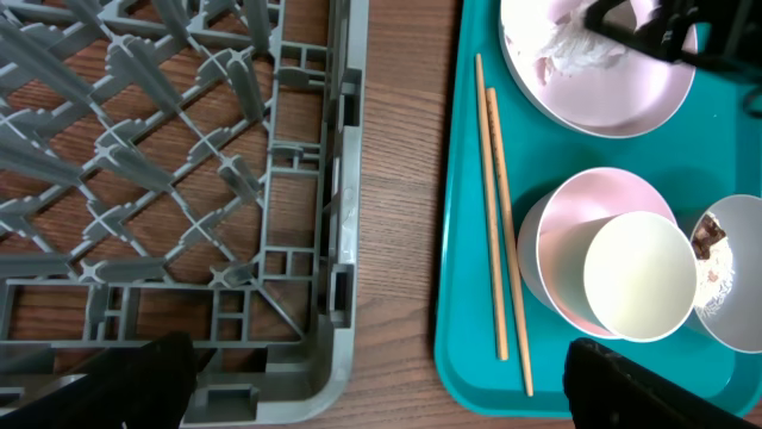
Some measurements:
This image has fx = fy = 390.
* **forward distance from the fingertips along the approach axis to the teal tray at pixel (697,156):** 272 millimeters
* **the pink bowl at pixel (604,192) lateral position vs fingertips:** 168 millimeters to the right
* **end effector to the pink bowl at pixel (604,192) axial:** 198 millimeters
* **lateral move to align with the teal tray at pixel (697,156):** 292 millimeters to the right
